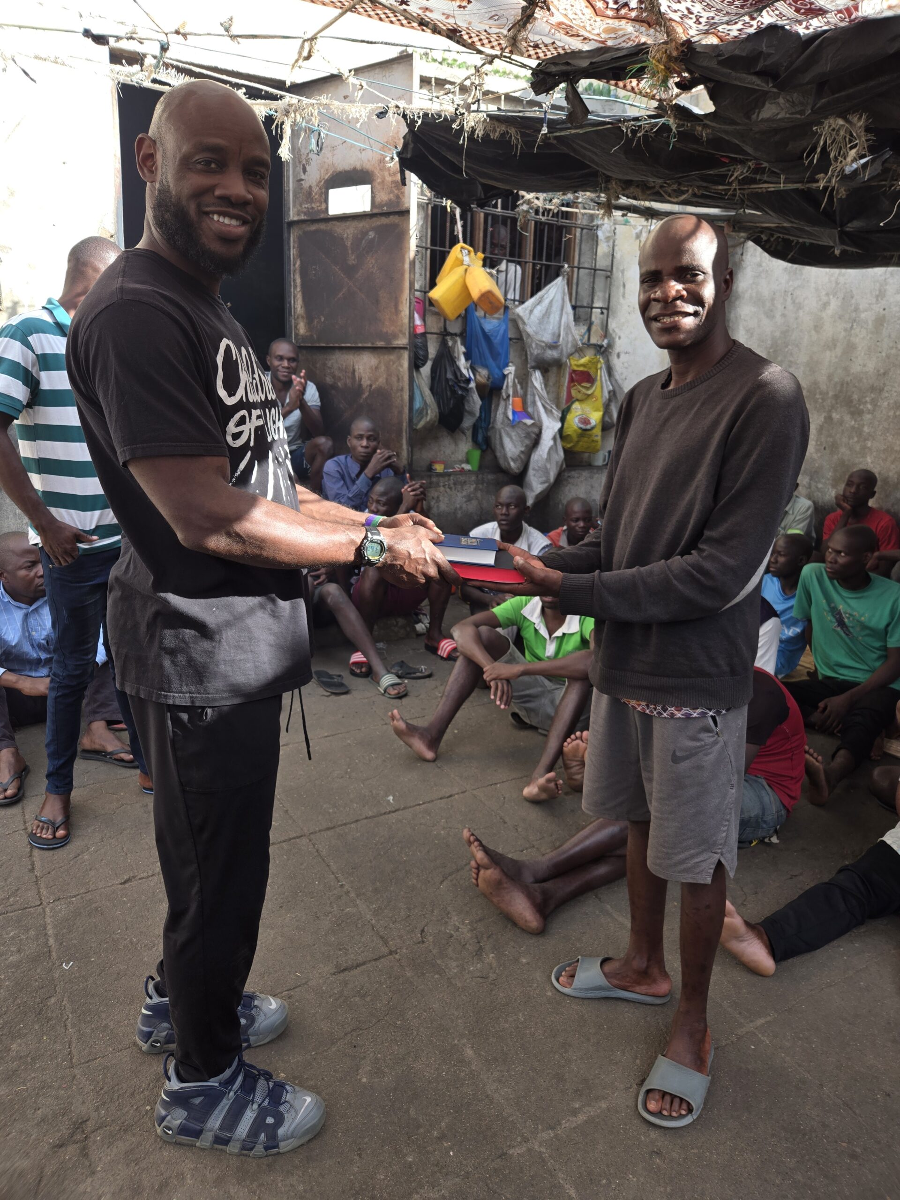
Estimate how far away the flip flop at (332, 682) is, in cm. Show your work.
Edge pixels: (314, 678), (349, 688)
True span: about 21.6 cm
Span in the image = sqrt((349 - 314)^2 + (688 - 678)^2) = 36 px
Focal length: about 800 px
Distance = focal length * true span / span in the image = 800 * 21.6 / 36 = 480.0 cm
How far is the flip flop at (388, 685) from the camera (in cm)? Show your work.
Edge pixels: (373, 681), (406, 681)
True span: about 19.0 cm
Span in the image = 406 - 373 = 33 px
Distance = focal length * true span / span in the image = 800 * 19.0 / 33 = 460.6 cm
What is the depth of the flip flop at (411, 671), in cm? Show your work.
Edge pixels: (391, 666), (431, 677)
True span: about 25.5 cm
Span in the image = sqrt((431 - 391)^2 + (677 - 666)^2) = 41 px
Distance = focal length * true span / span in the image = 800 * 25.5 / 41 = 497.6 cm
